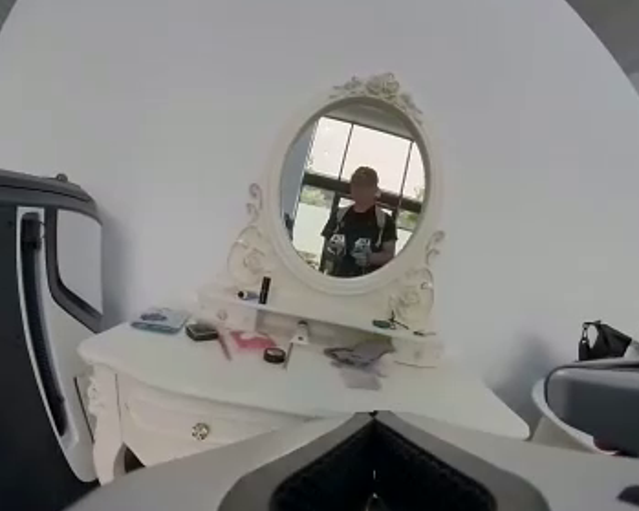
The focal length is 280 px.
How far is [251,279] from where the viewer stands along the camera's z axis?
846 mm

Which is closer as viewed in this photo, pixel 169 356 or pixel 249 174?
pixel 169 356

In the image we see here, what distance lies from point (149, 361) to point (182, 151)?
655mm

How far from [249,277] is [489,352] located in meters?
0.863

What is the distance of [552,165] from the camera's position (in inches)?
30.18

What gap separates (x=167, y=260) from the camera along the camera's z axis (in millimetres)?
873

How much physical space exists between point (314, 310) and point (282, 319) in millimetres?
109

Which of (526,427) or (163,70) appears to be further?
(163,70)

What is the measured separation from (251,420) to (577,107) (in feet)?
4.795

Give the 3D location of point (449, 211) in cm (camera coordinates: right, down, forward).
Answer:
(40.4, -14.6, 80.8)

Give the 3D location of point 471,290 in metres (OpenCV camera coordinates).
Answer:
(0.499, 0.110, 0.818)

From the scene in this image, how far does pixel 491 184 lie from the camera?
0.792 metres

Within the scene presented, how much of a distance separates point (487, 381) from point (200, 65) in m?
1.518

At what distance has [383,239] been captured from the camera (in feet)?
2.805

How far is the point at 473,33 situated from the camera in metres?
0.760

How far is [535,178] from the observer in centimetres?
77.7

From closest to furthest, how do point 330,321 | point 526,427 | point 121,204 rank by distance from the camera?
1. point 526,427
2. point 330,321
3. point 121,204

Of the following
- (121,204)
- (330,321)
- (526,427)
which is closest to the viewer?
(526,427)

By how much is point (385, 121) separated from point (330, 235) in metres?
0.408

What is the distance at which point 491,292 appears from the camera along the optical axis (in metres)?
0.814

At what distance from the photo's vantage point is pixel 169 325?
661 mm

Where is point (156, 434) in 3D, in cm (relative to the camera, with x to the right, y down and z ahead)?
(-34.2, 34.5, 46.6)

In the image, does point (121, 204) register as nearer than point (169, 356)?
No
